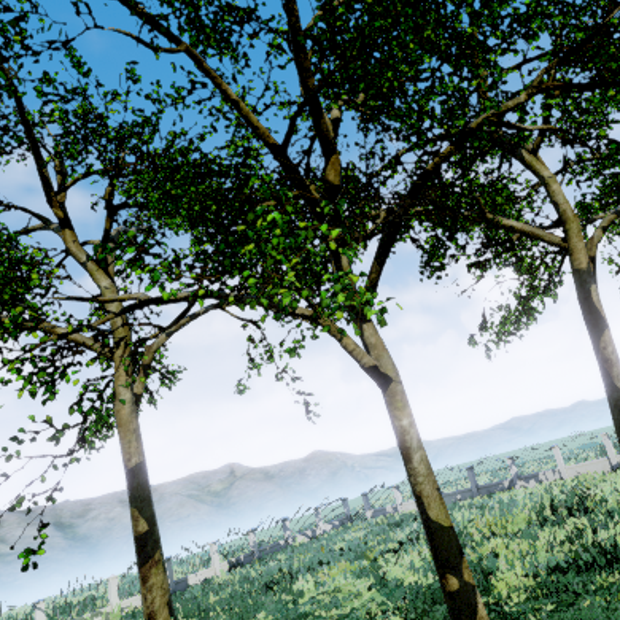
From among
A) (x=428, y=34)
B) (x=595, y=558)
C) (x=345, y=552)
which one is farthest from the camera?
(x=345, y=552)

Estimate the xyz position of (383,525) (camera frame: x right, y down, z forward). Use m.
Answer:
(5.34, 14.62, 35.14)

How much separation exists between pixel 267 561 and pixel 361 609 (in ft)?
60.6

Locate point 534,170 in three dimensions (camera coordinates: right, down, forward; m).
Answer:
(8.89, -5.49, 18.63)

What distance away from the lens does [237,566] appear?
34.5 meters

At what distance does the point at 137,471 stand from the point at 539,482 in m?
23.5

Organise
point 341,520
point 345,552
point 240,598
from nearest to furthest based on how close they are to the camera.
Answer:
point 240,598
point 345,552
point 341,520

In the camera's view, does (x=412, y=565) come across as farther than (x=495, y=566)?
Yes

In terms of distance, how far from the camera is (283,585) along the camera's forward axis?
23.5 m

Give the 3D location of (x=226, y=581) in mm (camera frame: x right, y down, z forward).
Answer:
(-4239, 14748, 29669)

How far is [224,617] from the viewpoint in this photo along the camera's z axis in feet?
68.7

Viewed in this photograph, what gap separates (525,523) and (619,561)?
7.19 metres

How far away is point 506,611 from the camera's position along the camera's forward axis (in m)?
11.7

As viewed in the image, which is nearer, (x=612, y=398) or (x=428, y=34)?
(x=428, y=34)

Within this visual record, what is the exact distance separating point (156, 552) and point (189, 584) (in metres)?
11.1

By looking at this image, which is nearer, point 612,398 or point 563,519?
point 612,398

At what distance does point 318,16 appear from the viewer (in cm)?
1138

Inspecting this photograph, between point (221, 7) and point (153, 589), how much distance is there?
71.1 feet

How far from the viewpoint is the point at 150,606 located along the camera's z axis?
22.3 meters

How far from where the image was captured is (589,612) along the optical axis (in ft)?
33.1

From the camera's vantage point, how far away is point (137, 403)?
81.3ft

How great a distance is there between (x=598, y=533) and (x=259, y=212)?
1455 centimetres

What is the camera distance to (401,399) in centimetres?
1291
